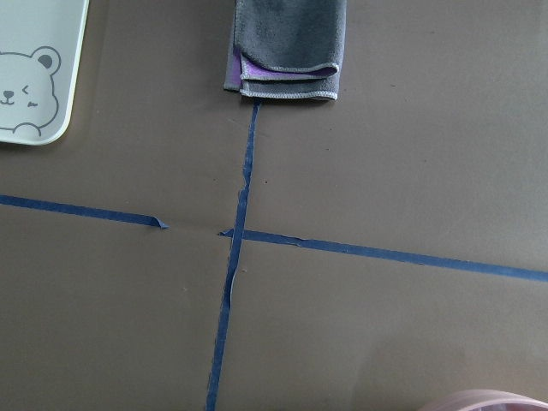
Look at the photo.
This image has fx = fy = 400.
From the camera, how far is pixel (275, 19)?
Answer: 417 millimeters
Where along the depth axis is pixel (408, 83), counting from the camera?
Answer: 424 millimeters
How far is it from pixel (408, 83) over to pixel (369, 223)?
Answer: 156 millimeters
